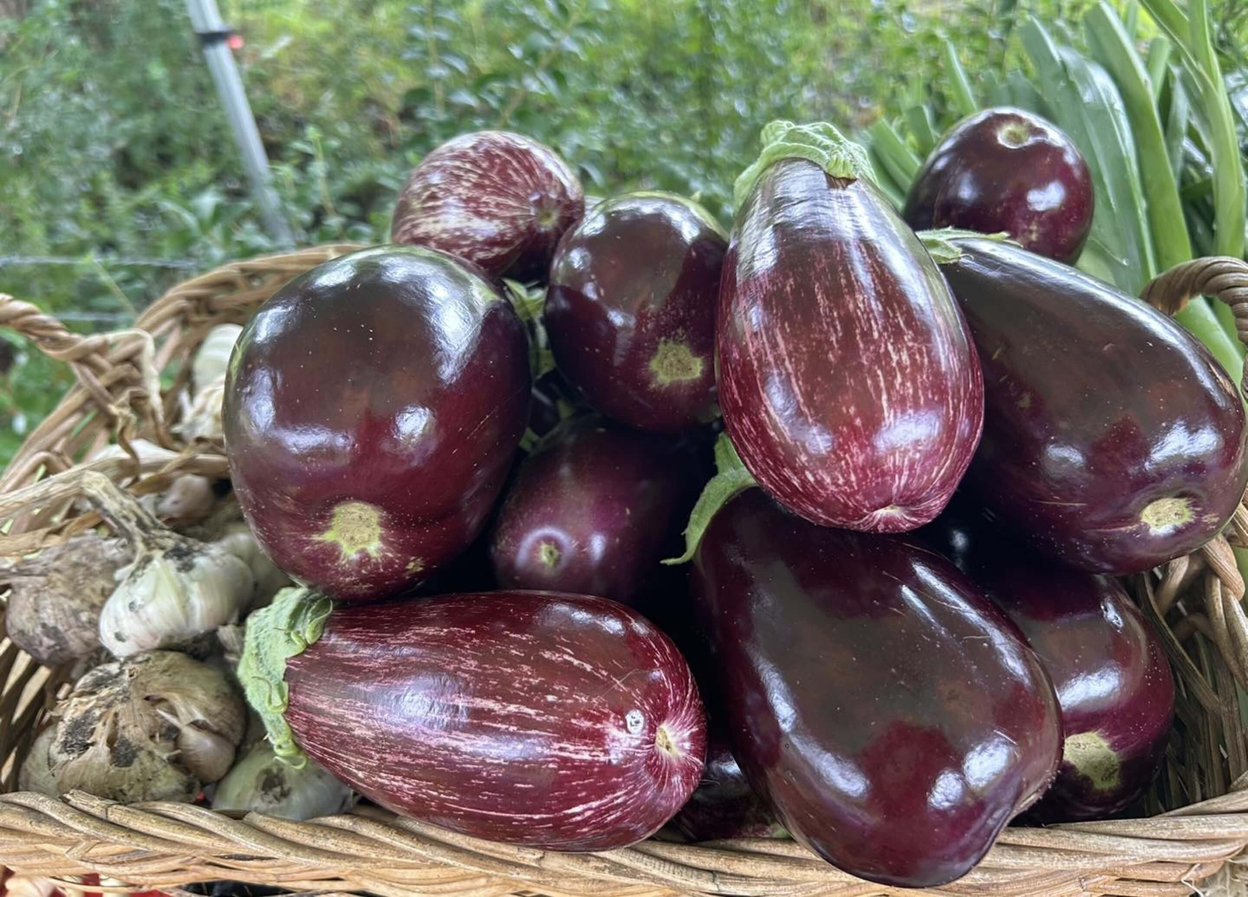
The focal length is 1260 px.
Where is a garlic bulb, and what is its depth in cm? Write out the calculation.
Position in the image: (145, 731)
Edges: (23, 766), (245, 706)
Span in the image = sqrt((245 - 23)^2 + (766 - 706)^2) = 230 px
Physical span: about 8.6 cm
Depth = focal length * physical span / span in the image = 1260 * 8.6 / 230 = 47.1 cm
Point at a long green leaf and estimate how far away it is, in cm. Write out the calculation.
Position in the image: (1101, 151)
Edges: (1034, 19), (1146, 281)
Span in the image = sqrt((1146 - 1034)^2 + (281 - 19)^2) = 285 px
Physical span: about 13.2 cm
Depth = focal length * physical span / span in the image = 1260 * 13.2 / 285 = 58.4 cm
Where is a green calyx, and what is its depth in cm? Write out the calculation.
Position in the image: (272, 658)
Edges: (274, 752), (290, 588)
Span in the image = sqrt((290 - 274)^2 + (752 - 588)^2) = 165 px
Physical span: about 5.6 cm
Depth = focal length * physical span / span in the image = 1260 * 5.6 / 165 = 42.8 cm
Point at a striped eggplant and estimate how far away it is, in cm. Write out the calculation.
Position in the image: (485, 709)
Edges: (238, 664), (703, 750)
Span in the image = sqrt((703 - 238)^2 + (750 - 664)^2) = 473 px
Physical span: about 14.5 cm
Depth = focal length * physical span / span in the image = 1260 * 14.5 / 473 = 38.6 cm
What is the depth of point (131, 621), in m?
0.492
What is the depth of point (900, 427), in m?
0.356
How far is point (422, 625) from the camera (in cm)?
40.5
